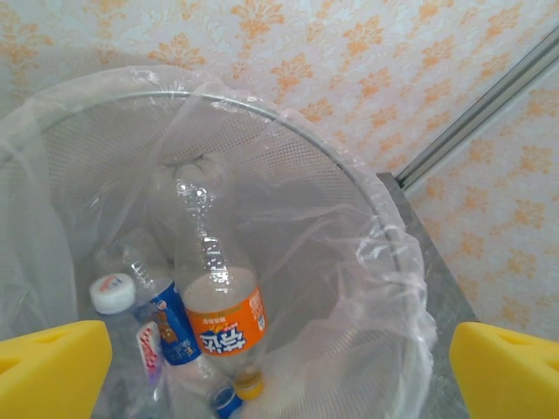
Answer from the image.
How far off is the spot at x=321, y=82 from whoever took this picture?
46 centimetres
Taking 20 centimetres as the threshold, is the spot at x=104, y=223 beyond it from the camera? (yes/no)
yes
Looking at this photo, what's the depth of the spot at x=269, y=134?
29 centimetres
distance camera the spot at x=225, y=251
30 centimetres
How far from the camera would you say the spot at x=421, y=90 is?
56 centimetres
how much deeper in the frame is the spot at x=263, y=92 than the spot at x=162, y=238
14 centimetres
